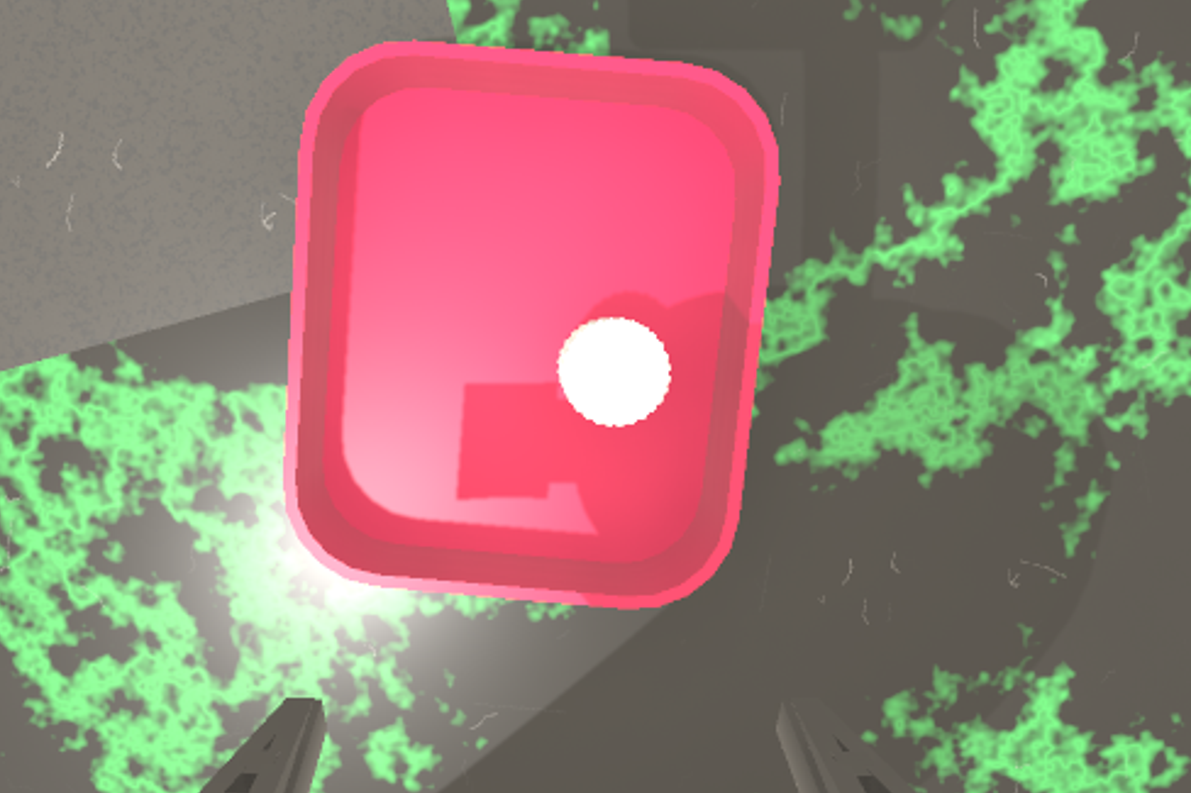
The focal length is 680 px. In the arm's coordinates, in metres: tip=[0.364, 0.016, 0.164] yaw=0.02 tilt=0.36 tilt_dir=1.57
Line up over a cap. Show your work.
Cap: at (613, 372)
Where the gripper would land: (538, 535)
Gap right in the picture ≈ 0.017 m
Gap up in the picture ≈ 0.044 m
Picture right, in the arm's axes = (cos(yaw), sin(yaw)) = (cos(0.02), sin(0.02)) = (1.000, 0.020)
Picture up, in the arm's axes = (-sin(yaw), cos(yaw)) = (-0.020, 1.000)
Move = gap right × picture right + gap up × picture up = 0.017 × (1.000, 0.020) + 0.044 × (-0.020, 1.000) = (0.016, 0.044) m
Goal = tip + move = (0.364, 0.016) + (0.016, 0.044) = (0.380, 0.060) m
Distance to move = √(0.016² + 0.044²) = 0.047 m
Lined up before the move (within 0.02 m)? 0.047 ≥ 0.02, so no
